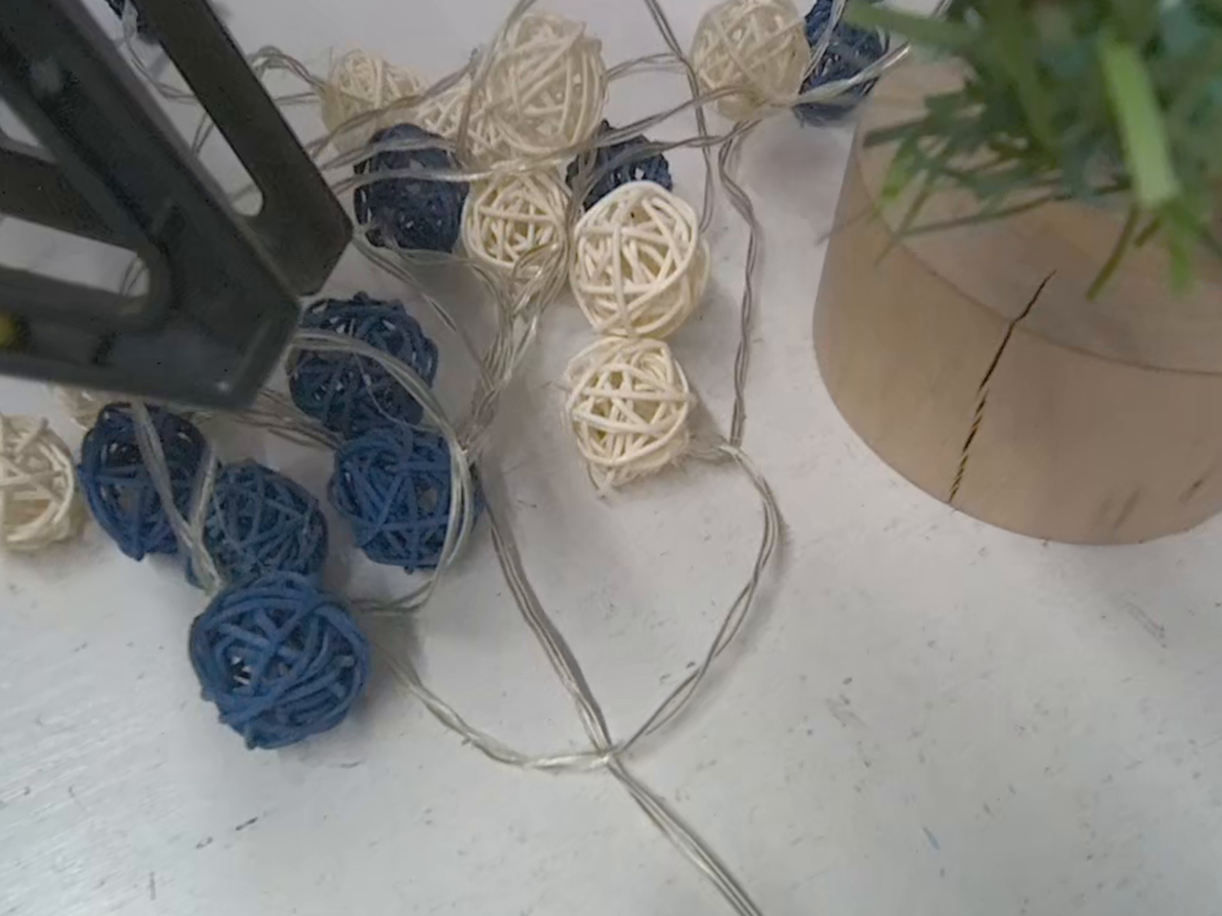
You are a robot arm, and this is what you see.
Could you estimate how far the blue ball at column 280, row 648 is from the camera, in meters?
0.163 meters
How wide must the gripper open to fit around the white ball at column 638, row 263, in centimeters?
3.1 centimeters
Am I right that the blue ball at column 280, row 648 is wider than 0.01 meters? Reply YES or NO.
YES
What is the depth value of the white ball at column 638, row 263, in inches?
8.3 inches
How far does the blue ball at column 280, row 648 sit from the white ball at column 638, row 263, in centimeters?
11.2 centimeters
